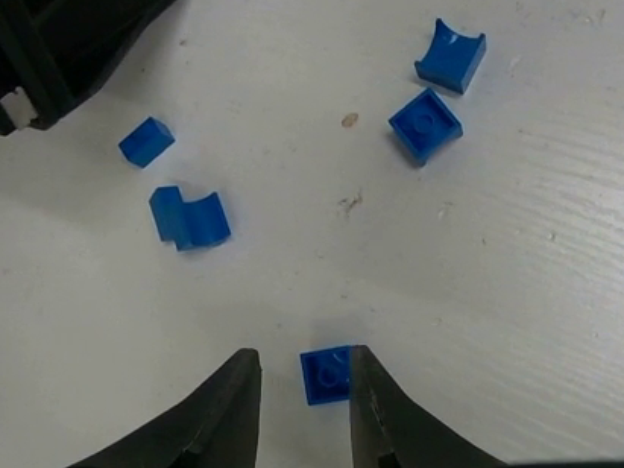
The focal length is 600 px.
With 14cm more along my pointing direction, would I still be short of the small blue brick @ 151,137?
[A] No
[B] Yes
A
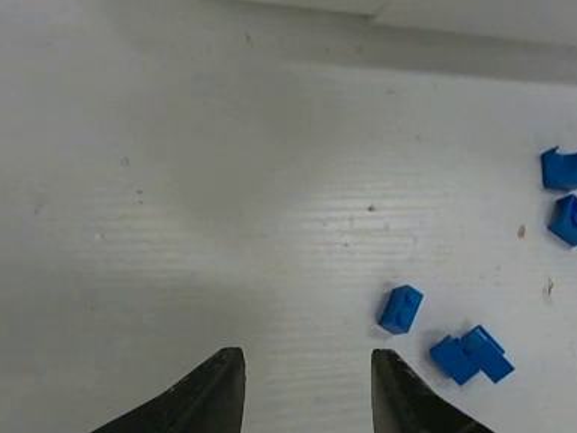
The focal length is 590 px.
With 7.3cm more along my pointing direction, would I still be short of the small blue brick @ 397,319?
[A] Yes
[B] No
B
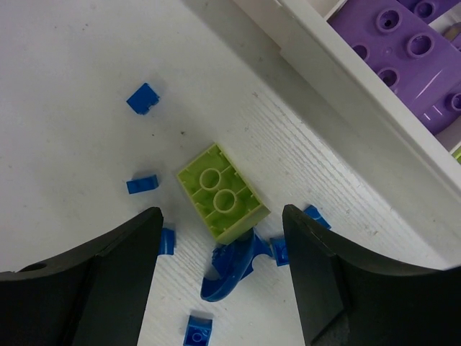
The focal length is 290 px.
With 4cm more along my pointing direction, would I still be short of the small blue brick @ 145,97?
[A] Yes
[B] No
A
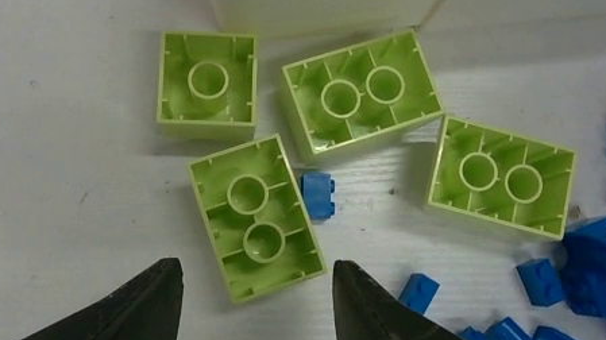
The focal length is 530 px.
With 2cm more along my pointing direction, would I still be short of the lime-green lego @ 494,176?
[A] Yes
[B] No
A
